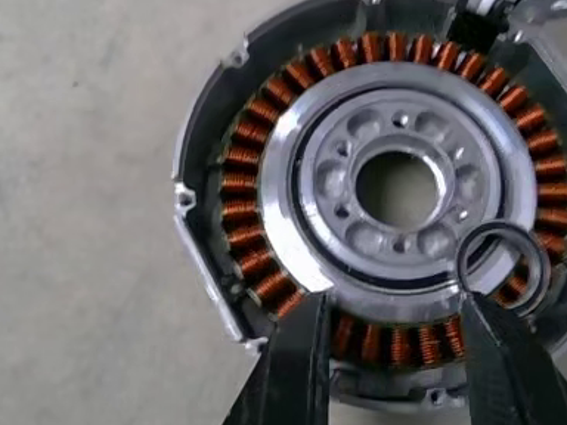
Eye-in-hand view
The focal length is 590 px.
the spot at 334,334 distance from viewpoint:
11.1 cm
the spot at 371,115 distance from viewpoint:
12.2 cm
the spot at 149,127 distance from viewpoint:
14.7 cm
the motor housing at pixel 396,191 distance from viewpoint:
13.4 cm
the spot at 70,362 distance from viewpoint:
12.8 cm
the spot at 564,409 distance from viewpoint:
6.7 cm
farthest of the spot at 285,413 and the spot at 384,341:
the spot at 384,341
